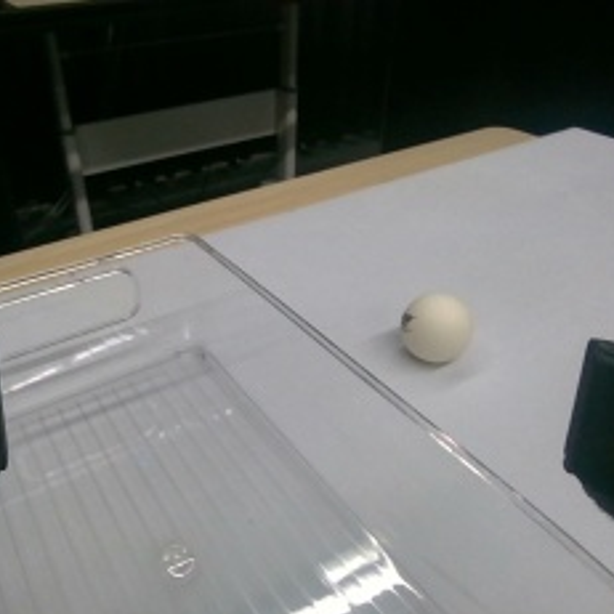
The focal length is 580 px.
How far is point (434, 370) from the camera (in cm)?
34.3
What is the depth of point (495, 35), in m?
0.875
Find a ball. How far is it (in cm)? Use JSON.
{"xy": [439, 325], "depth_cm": 32.3}
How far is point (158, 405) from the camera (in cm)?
32.5
